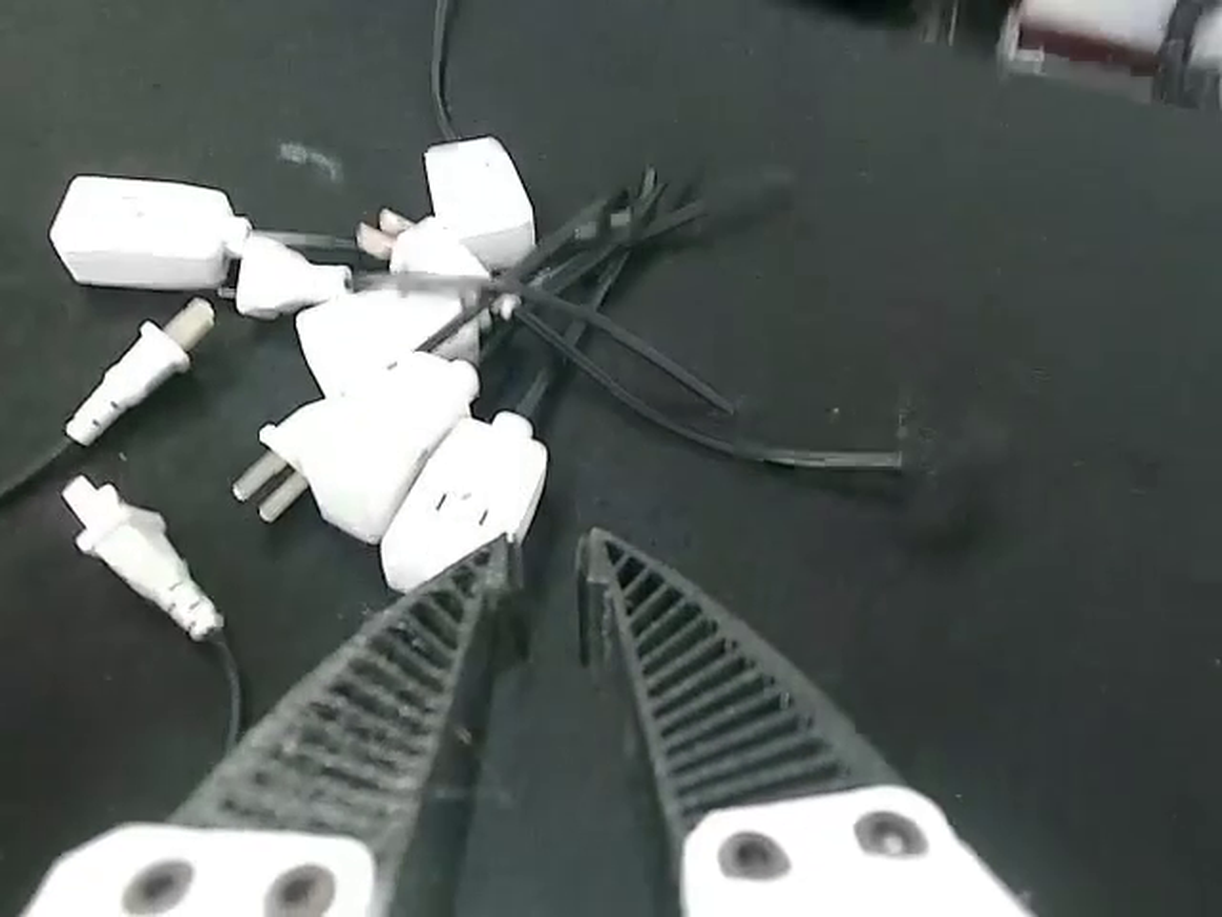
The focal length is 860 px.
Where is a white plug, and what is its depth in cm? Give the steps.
Pixel: (125, 535)
Endpoints: (64, 489), (217, 609)
Apparent size = sqrt((217 - 64)^2 + (609 - 489)^2) = 194 px
Real size ≈ 5.4 cm
Depth = focal length * real size / apparent size = 860 * 5.4 / 194 = 23.9 cm
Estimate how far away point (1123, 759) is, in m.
0.222
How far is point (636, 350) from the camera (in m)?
0.281
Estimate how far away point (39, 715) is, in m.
0.215
